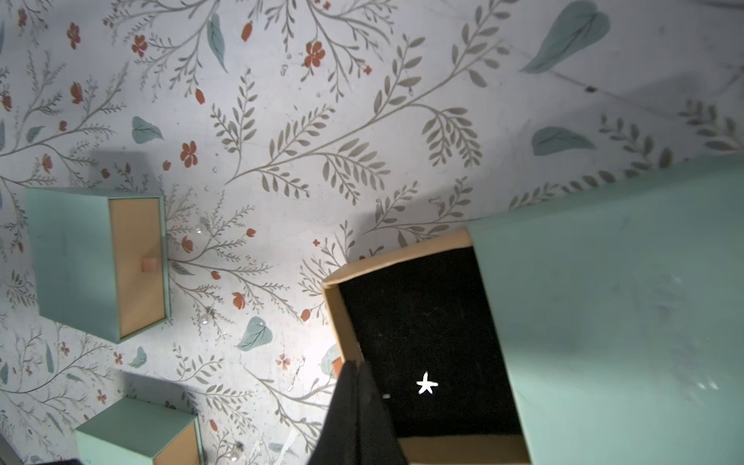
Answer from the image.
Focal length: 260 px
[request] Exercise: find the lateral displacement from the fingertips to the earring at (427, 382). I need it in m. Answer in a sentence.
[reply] The side offset from the fingertips to the earring at (427, 382) works out to 0.031 meters to the right.
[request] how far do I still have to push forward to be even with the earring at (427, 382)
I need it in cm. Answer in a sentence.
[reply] In the gripper's forward direction, the gap from the tips to the earring at (427, 382) measures 1.8 centimeters.
